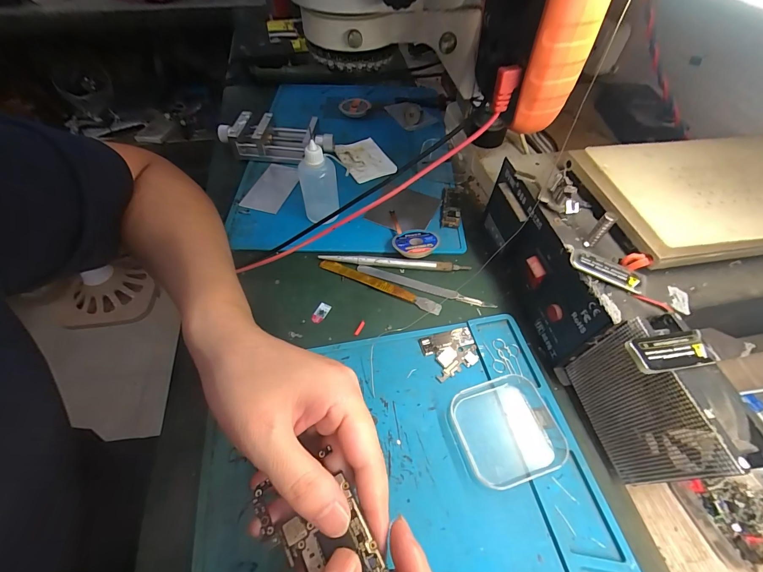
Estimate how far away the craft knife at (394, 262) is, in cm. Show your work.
Edge pixels: (318, 257), (471, 268)
True span parallel to the image plane ≈ 14.8 cm
Span in pixels = √((471 - 318)² + (268 - 257)²) = 153 px
Focal length ≈ 330 px
Distance = focal length × true span / span in pixels = 330 × 14.8 / 153 = 31.9 cm
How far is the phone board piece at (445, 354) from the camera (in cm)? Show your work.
Edge pixels: (424, 355), (470, 331)
True span parallel to the image plane ≈ 4.2 cm
Span in pixels = √((470 - 424)² + (355 - 331)²) = 52 px
Distance = focal length × true span / span in pixels = 330 × 4.2 / 52 = 26.7 cm
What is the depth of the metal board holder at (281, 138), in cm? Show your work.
Edge pixels: (217, 133), (334, 143)
True span parallel to the image plane ≈ 14.9 cm
Span in pixels = √((334 - 217)² + (143 - 133)²) = 117 px
Distance = focal length × true span / span in pixels = 330 × 14.9 / 117 = 42.0 cm
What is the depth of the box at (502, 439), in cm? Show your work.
Edge pixels: (489, 380), (529, 481)
True span parallel to the image plane ≈ 7.5 cm
Span in pixels = √((529 - 489)² + (481 - 380)²) = 109 px
Distance = focal length × true span / span in pixels = 330 × 7.5 / 109 = 22.7 cm
